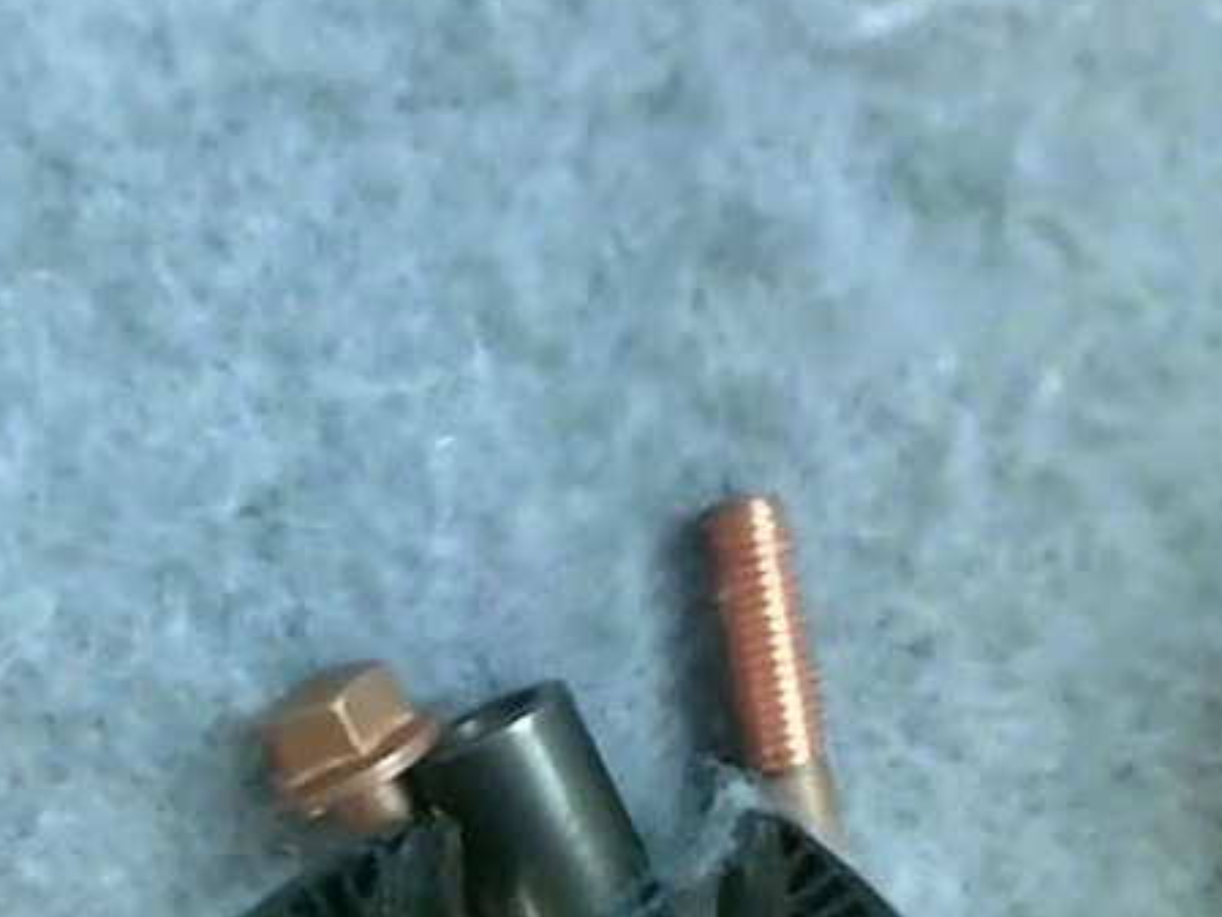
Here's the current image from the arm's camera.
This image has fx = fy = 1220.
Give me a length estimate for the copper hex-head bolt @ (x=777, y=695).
At its longest, the copper hex-head bolt @ (x=777, y=695) measures roughly 3.3 centimeters.

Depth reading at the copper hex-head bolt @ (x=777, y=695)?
The camera depth at the copper hex-head bolt @ (x=777, y=695) is 12.1 centimeters.

